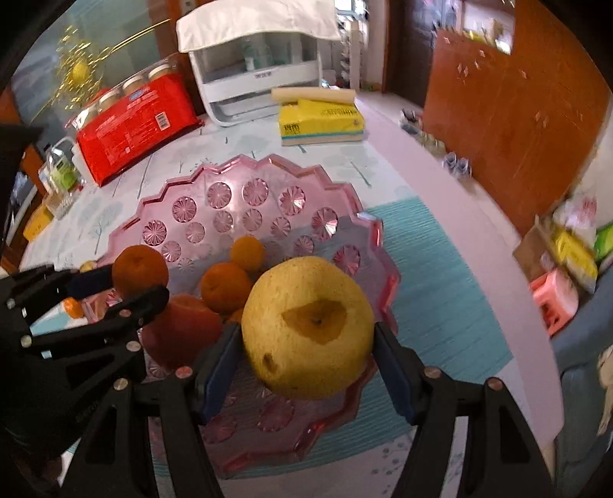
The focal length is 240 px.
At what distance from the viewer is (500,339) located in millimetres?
171

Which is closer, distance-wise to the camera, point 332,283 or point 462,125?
point 332,283

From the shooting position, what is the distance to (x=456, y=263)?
22.2cm

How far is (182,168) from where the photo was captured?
35.2 cm

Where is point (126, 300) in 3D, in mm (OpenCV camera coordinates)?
(-105, 21, 105)

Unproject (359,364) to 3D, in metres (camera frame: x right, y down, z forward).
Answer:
(0.023, 0.045, 0.097)

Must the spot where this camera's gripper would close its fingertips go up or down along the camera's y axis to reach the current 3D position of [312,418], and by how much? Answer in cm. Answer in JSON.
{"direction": "down", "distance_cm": 4.9}

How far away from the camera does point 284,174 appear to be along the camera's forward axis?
8.58 inches

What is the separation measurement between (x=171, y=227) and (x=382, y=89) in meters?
3.299

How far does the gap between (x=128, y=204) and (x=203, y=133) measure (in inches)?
8.86

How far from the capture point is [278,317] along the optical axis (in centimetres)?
9.6

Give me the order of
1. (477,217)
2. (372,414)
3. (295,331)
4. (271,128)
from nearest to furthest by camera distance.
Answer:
(295,331) → (372,414) → (477,217) → (271,128)

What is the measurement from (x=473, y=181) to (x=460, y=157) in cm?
24.2

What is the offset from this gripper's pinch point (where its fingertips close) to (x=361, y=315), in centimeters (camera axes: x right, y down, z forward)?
(2.3, -1.3, -2.7)

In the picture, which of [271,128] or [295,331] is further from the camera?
[271,128]

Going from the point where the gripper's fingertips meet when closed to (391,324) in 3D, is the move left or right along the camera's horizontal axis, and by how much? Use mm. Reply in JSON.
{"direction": "right", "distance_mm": 48}

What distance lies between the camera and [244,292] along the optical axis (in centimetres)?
18.6

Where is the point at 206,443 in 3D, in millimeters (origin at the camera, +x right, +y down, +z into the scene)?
(-64, 114, 105)

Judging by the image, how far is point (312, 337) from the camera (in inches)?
3.69

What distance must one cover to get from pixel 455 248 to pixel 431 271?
0.051 metres

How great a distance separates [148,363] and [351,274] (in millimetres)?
191

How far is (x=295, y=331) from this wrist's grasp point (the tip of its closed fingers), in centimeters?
3.7

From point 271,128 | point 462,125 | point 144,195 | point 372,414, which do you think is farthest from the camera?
point 462,125

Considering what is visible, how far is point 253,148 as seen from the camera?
0.358 m

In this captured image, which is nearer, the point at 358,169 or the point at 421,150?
the point at 358,169

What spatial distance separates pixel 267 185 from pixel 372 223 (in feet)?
0.390

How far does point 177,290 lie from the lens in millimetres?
220
